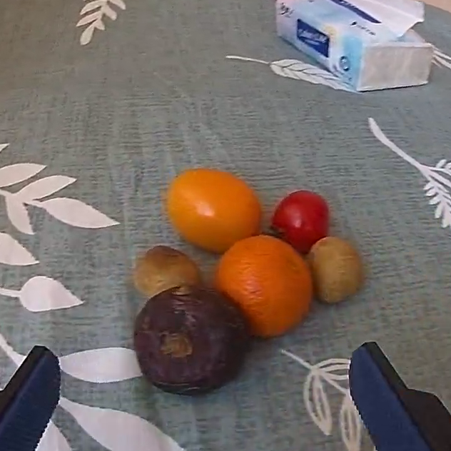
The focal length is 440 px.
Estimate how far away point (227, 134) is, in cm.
27.1
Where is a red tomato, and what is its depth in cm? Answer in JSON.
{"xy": [302, 213], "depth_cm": 19.8}
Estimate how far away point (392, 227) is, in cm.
22.5
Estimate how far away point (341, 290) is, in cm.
18.1
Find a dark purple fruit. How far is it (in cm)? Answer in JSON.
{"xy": [191, 335], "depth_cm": 14.7}
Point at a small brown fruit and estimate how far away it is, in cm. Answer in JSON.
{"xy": [337, 271], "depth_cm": 18.0}
